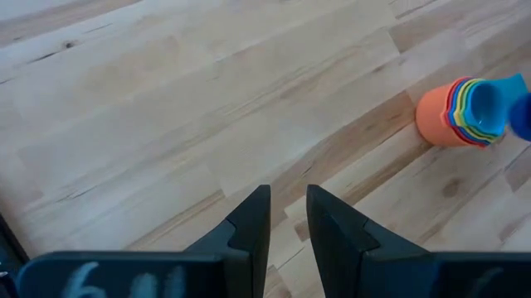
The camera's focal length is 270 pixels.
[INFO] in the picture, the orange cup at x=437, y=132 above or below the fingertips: above
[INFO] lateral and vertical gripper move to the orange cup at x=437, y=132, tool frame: 20 cm to the right; 4 cm down
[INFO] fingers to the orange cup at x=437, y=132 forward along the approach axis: 22 cm
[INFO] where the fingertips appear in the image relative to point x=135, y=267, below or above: above
